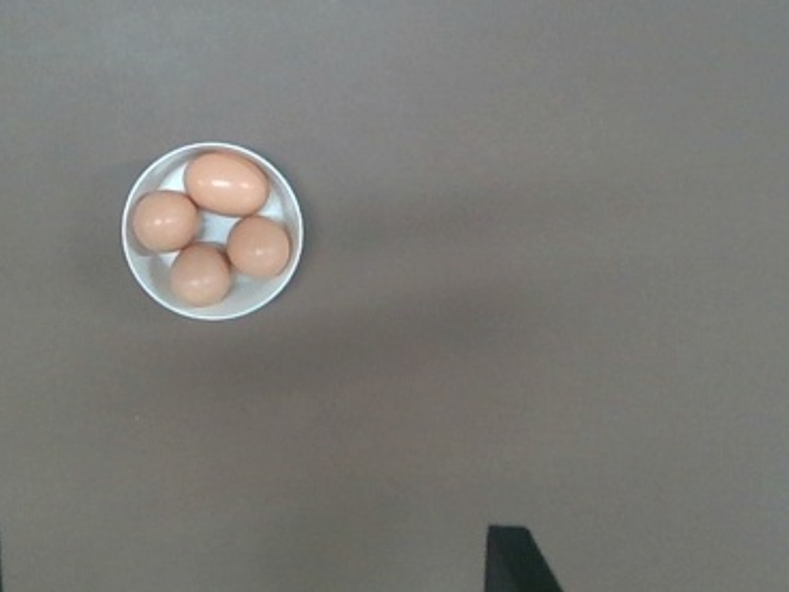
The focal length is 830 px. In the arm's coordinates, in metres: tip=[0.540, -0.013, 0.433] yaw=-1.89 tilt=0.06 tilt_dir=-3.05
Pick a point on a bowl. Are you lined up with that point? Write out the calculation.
Bowl: at (249, 293)
Going straight down, the gripper lands at: (268, 234)
Error right in the picture ≈ -0.014 m
Error up in the picture ≈ -0.043 m
Picture right, in the arm's axes = (cos(yaw), sin(yaw)) = (cos(-1.89), sin(-1.89)) = (-0.314, -0.949)
Picture up, in the arm's axes = (-sin(yaw), cos(yaw)) = (0.949, -0.314)
Move = error right × picture right + error up × picture up = -0.014 × (-0.314, -0.949) + (-0.043) × (0.949, -0.314) = (-0.036, 0.027) m
Target = tip + move = (0.540, -0.013) + (-0.036, 0.027) = (0.504, 0.014) m
Length of the move = √((-0.036)² + 0.027²) = 0.045 m
Lined up (within 0.02 m)? 0.045 ≥ 0.02, so no
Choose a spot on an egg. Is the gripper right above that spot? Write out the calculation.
Egg: at (225, 184)
Going straight down, the gripper lands at: (268, 234)
Error right in the picture ≈ -0.027 m
Error up in the picture ≈ 0.032 m
Picture right, in the arm's axes = (cos(yaw), sin(yaw)) = (cos(-1.89), sin(-1.89)) = (-0.314, -0.949)
Picture up, in the arm's axes = (-sin(yaw), cos(yaw)) = (0.949, -0.314)
Move = error right × picture right + error up × picture up = -0.027 × (-0.314, -0.949) + 0.032 × (0.949, -0.314) = (0.039, 0.016) m
Target = tip + move = (0.540, -0.013) + (0.039, 0.016) = (0.579, 0.003) m
Length of the move = √(0.039² + 0.016²) = 0.042 m
Lined up (within 0.02 m)? 0.042 ≥ 0.02, so no
